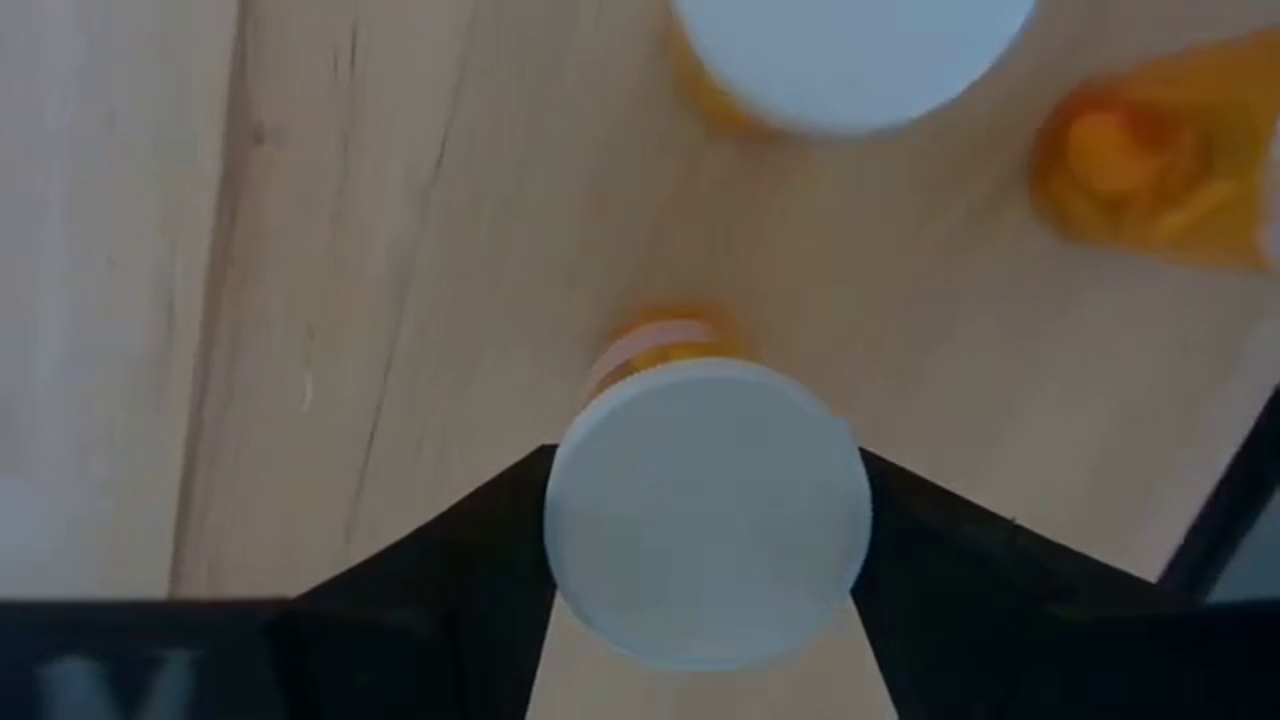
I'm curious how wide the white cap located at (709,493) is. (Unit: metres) 0.044 meters
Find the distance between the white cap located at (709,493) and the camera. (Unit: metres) 0.086 meters
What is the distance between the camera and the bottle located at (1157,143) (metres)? 0.124 meters
